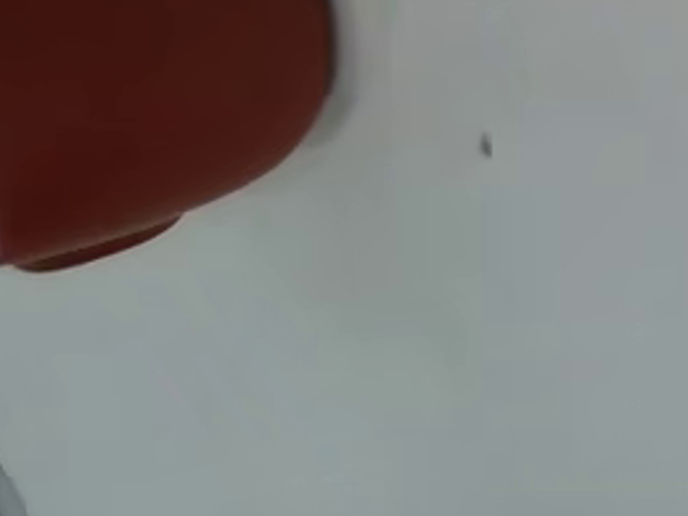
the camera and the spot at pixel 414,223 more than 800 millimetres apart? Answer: no
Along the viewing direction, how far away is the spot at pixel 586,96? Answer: approximately 295 millimetres
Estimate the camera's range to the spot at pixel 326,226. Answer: approximately 410 millimetres
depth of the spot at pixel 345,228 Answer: approximately 401 millimetres
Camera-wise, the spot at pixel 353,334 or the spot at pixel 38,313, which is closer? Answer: the spot at pixel 353,334
